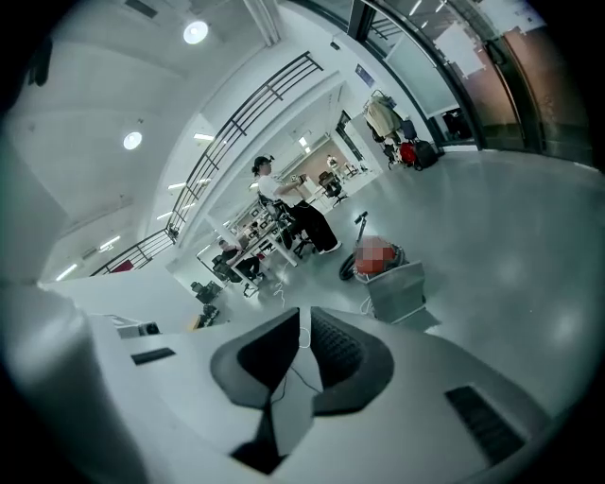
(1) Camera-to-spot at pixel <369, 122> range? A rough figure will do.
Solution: around 243 cm
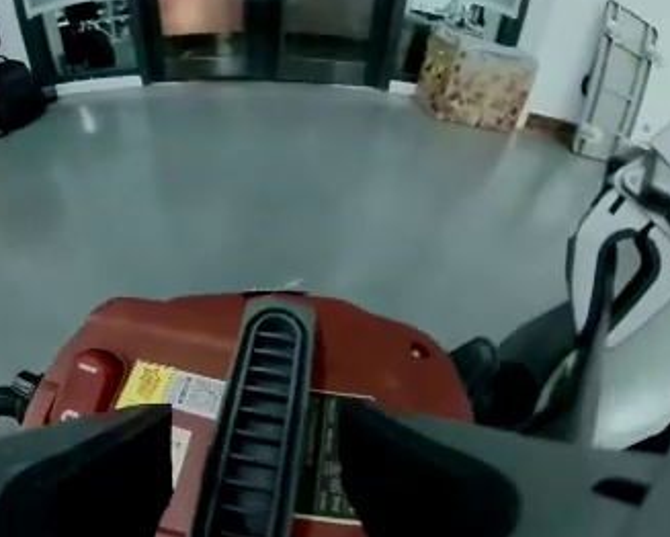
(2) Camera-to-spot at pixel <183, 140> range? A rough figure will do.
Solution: around 121 cm
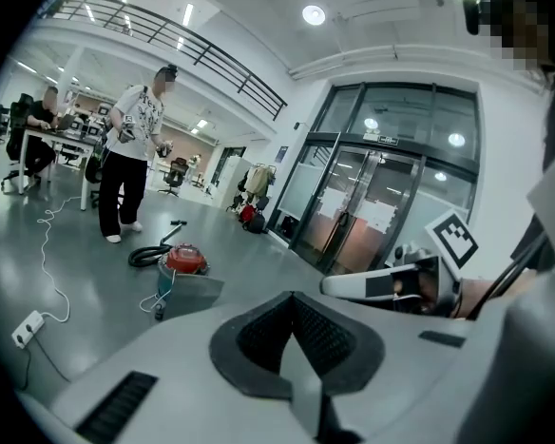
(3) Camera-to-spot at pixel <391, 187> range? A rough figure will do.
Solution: around 187 cm
